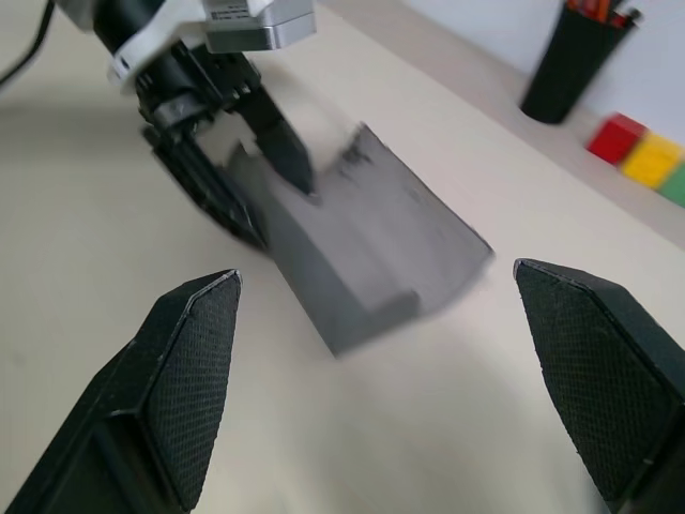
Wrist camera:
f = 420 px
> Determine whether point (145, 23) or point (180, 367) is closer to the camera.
Point (180, 367)
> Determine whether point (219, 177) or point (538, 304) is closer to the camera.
Point (538, 304)
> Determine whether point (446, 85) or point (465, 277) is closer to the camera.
Point (465, 277)
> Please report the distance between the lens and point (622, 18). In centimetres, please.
43.2 cm
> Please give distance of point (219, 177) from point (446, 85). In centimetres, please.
41.3 cm
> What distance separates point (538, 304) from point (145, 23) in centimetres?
21.6 cm
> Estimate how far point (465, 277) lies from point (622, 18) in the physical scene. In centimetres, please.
36.9 cm
